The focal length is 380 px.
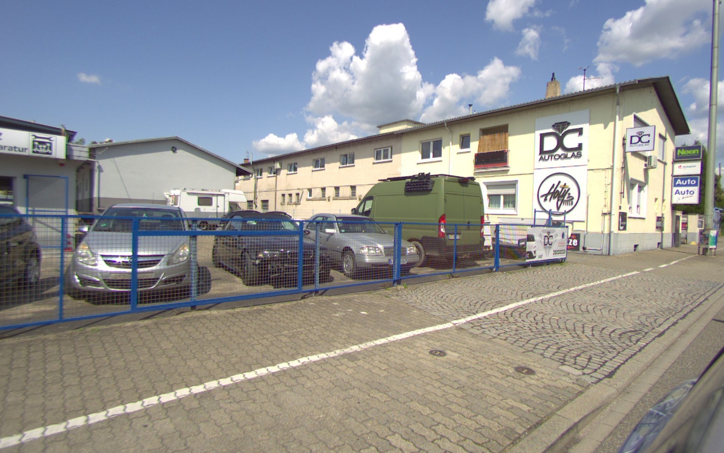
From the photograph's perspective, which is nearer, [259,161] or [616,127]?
[616,127]

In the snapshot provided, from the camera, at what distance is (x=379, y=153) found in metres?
31.1

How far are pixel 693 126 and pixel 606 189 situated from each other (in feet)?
39.9

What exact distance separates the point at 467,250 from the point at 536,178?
12300 millimetres

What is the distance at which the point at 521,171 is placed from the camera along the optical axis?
66.1 feet

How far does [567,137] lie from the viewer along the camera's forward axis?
18.4 metres

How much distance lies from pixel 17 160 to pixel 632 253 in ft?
76.5

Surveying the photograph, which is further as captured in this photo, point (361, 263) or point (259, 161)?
point (259, 161)

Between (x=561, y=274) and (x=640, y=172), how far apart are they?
482 inches

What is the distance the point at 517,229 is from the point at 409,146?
12824 millimetres

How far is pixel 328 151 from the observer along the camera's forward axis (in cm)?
3323

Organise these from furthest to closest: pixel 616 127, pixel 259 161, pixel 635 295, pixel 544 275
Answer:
pixel 259 161
pixel 616 127
pixel 544 275
pixel 635 295

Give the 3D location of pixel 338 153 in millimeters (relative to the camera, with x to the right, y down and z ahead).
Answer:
(-2015, -6001, 32159)

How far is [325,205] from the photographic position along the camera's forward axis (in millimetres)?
33511

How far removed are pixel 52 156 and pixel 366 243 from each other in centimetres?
959

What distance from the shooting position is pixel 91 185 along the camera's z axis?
103 feet

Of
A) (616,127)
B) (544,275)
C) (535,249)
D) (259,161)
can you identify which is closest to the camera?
(544,275)

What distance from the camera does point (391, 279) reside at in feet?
24.9

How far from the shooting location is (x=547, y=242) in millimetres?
12145

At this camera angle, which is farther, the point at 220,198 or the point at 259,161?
the point at 259,161

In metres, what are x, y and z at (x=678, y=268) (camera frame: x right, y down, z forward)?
(10.89, 1.37, 13.19)

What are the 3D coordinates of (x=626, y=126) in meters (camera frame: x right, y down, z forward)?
(11.64, -4.23, 16.75)

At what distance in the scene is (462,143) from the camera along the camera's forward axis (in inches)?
910
